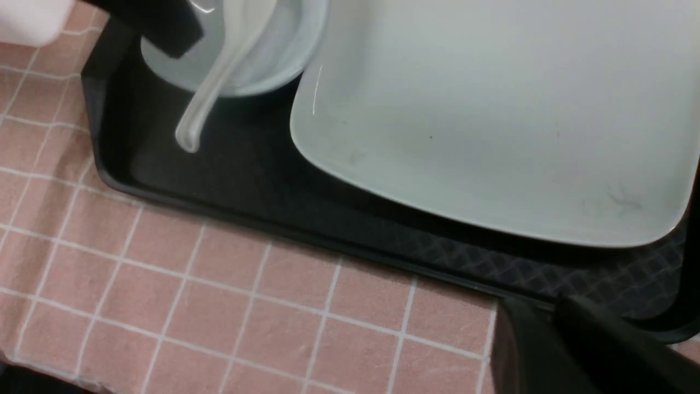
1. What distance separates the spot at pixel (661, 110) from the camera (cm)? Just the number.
31.4
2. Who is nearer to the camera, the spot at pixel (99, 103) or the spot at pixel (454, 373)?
spot at pixel (454, 373)
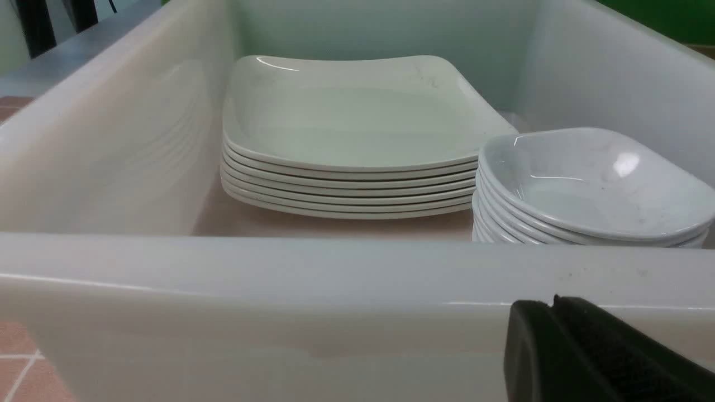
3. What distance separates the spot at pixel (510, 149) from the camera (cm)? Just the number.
35.7
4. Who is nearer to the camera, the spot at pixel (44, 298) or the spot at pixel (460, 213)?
spot at pixel (44, 298)
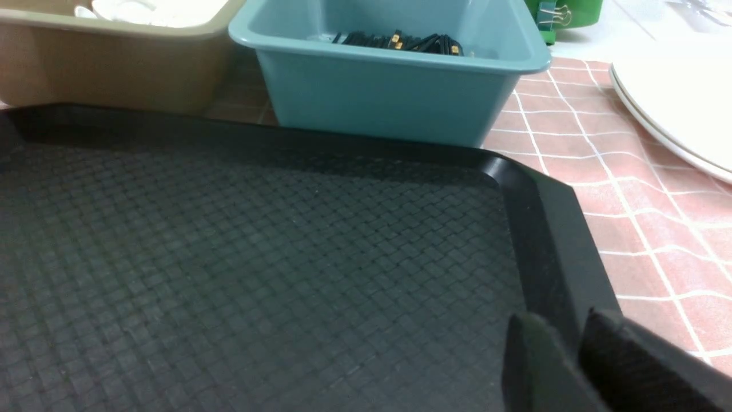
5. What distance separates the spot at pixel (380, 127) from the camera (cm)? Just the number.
42.0
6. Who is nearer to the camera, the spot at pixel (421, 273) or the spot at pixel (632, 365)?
spot at pixel (632, 365)
